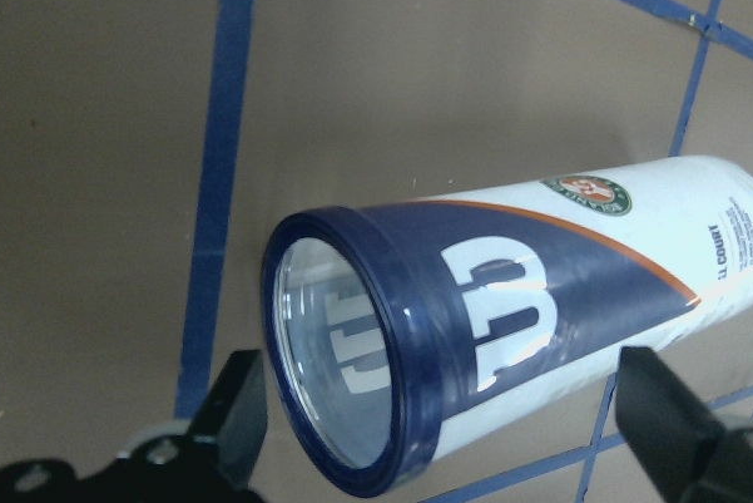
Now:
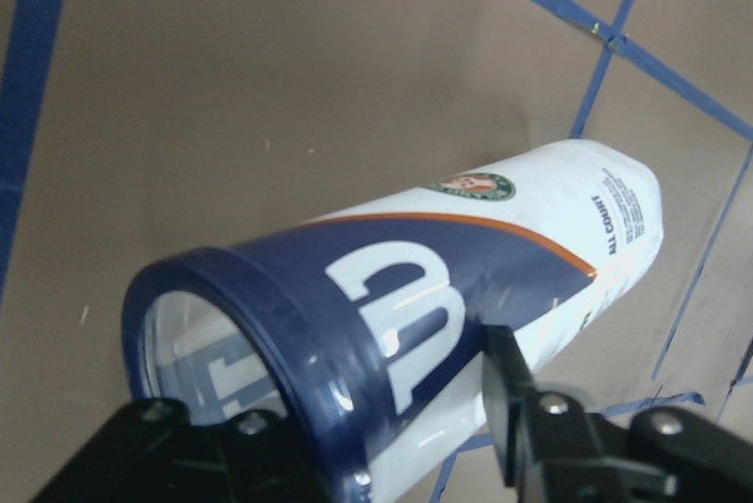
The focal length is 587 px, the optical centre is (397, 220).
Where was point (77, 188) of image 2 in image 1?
[263, 248]
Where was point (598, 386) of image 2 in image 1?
[718, 373]
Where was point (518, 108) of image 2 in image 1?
[626, 111]
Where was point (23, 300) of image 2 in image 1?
[226, 354]
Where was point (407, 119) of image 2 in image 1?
[530, 139]
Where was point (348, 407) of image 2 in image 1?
moved
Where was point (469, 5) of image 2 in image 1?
[576, 21]
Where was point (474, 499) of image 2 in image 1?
[613, 498]
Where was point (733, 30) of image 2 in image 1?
out of view
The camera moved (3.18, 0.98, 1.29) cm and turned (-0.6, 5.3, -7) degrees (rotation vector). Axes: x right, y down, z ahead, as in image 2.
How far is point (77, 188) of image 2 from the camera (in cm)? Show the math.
In image 1: (263, 248)
Lens distortion: small
Corrected for the turn = (263, 248) rotated by (0.6, -5.3, 7) degrees = (203, 222)
Parallax in x = 203 - 77 = 126 px
Pixels from centre = 203 - 397 = -194 px
Depth = (focal length · move right - pixels from centre · move ahead) / parallax = (587 · 3.18 - (-194) · 1.29) / 126 = (1866.66 - (-250.26)) / 126 = 2116.92 / 126 = 16.8 cm
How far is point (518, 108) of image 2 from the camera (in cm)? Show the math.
In image 1: (626, 111)
Lens distortion: small
Corrected for the turn = (626, 111) rotated by (0.6, -5.3, 7) degrees = (577, 133)
Parallax in x = 577 - 518 = 59 px
Pixels from centre = 577 - 397 = 180 px
Depth = (focal length · move right - pixels from centre · move ahead) / parallax = (587 · 3.18 - 180 · 1.29) / 59 = (1866.66 - 232.2) / 59 = 1634.46 / 59 = 27.7 cm
